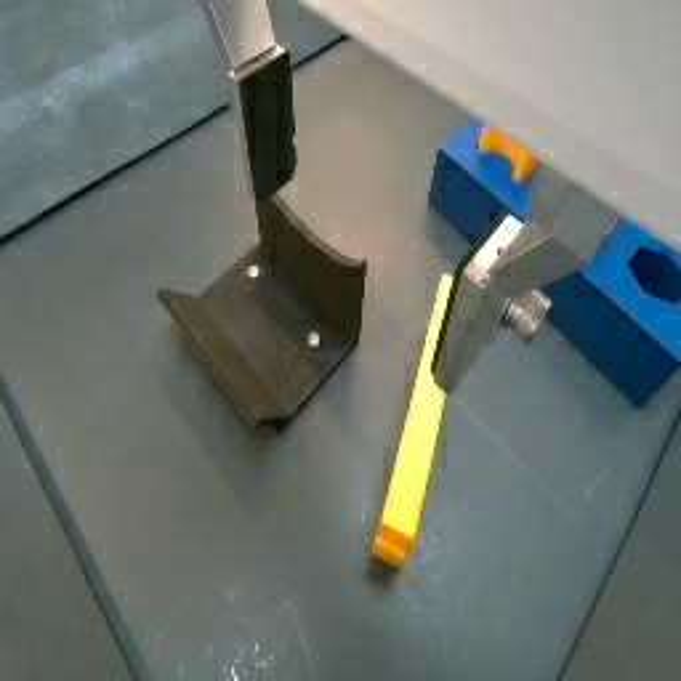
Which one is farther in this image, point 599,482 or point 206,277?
point 206,277

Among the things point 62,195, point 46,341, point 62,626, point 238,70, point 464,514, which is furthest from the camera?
point 62,195

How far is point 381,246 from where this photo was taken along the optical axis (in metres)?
0.390

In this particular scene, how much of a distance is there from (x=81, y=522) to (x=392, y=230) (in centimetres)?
31.0

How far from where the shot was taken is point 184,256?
381mm

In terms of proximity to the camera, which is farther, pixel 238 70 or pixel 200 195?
pixel 200 195

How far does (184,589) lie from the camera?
26.0 cm

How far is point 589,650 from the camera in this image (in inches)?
9.37

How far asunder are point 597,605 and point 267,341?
26.0 cm

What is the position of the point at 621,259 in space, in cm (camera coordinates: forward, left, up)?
(32.0, -22.5, 4.7)

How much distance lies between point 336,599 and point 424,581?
5.7 centimetres

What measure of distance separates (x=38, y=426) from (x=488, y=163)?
15.71 inches

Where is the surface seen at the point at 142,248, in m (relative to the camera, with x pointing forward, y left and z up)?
(0.385, 0.177, 0.064)

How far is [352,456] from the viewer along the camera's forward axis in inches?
11.83

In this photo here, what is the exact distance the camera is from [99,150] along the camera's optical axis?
1.364 ft

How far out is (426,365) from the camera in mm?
273

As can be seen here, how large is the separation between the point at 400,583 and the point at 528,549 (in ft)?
0.289

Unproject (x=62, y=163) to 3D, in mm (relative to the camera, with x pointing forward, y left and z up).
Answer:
(401, 264, 130)

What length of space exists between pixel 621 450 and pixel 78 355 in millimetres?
424

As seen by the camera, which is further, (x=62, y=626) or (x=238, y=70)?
(x=62, y=626)

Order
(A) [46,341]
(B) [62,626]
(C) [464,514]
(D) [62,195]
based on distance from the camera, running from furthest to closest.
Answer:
1. (D) [62,195]
2. (A) [46,341]
3. (C) [464,514]
4. (B) [62,626]

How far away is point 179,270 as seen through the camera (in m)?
0.374

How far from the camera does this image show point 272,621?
25.3cm
